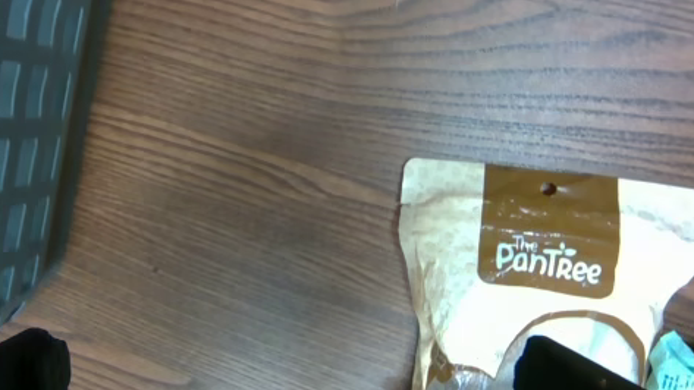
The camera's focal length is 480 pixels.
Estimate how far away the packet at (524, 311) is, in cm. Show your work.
Real span ≈ 13.1 cm
Opposite edges: (413, 305), (661, 319)
Apparent span = √((661 − 413)² + (319 − 305)²) = 248 px
Depth = focal length × real span / apparent span = 480 × 13.1 / 248 = 25.4 cm
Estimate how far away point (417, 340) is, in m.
0.291
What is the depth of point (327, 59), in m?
0.283
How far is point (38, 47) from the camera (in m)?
0.229
